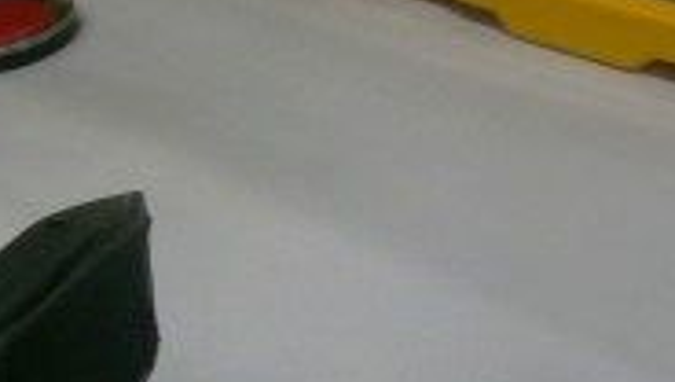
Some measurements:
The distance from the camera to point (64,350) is 74 mm.
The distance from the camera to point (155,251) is 230 mm.
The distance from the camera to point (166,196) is 247 mm.
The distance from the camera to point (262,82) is 293 mm.
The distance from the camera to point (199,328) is 207 mm.
